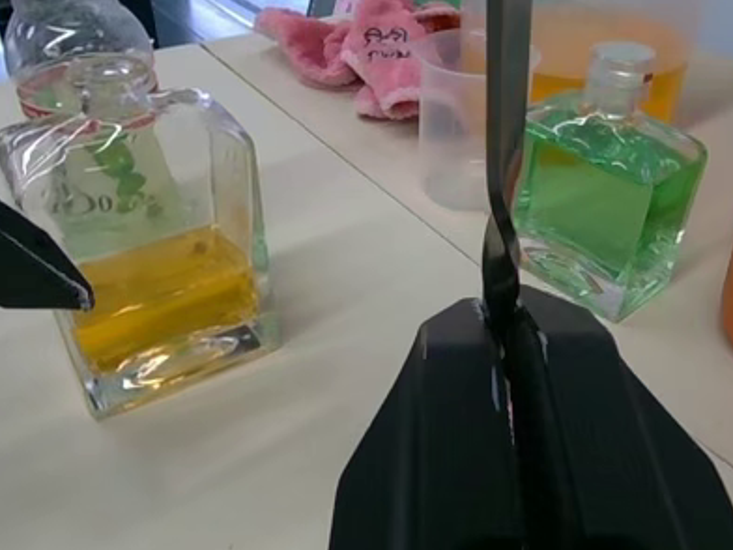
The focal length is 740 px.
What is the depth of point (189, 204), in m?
0.284
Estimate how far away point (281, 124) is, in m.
0.540
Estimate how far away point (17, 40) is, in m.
0.306
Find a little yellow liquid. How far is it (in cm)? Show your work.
Position in the image: (176, 287)
Endpoints: (73, 327), (247, 264)
Apparent size = √((247 - 73)² + (327 - 264)²) = 185 px
Actual size ≈ 7.2 cm
Distance = focal length · actual size / apparent size = 740 · 7.2 / 185 = 28.8 cm
